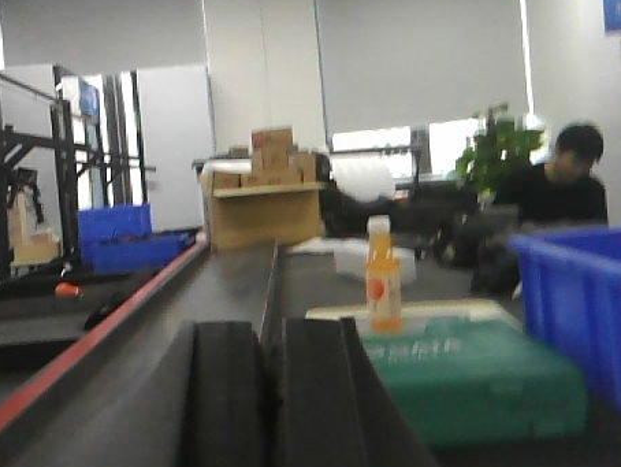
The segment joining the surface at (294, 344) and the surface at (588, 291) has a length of 32 inches.
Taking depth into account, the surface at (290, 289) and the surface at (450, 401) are 41 inches apart.
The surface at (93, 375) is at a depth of 43 inches.
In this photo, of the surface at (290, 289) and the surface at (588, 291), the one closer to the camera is the surface at (588, 291).
